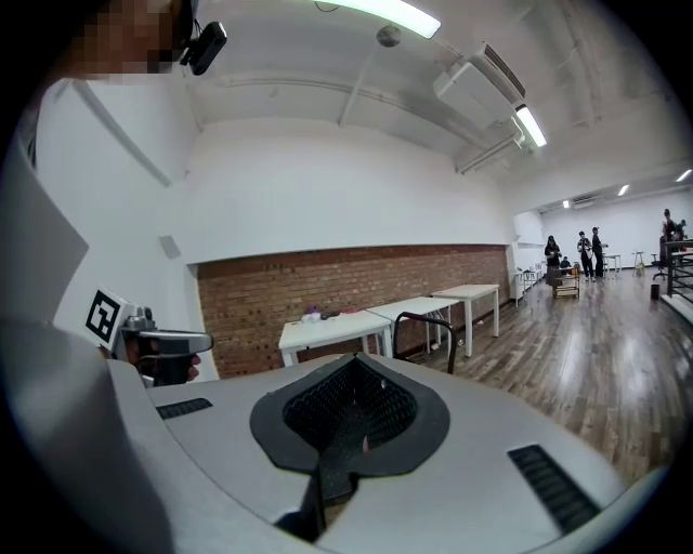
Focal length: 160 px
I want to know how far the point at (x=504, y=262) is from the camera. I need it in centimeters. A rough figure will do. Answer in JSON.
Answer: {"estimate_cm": 298}
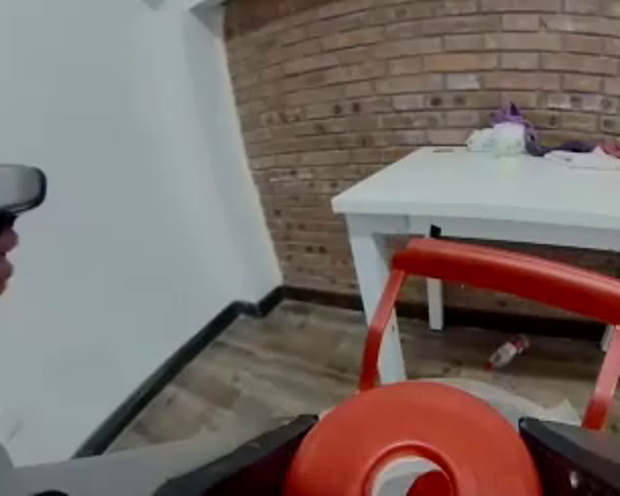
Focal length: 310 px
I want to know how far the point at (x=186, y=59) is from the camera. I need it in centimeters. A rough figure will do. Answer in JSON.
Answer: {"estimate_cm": 118}
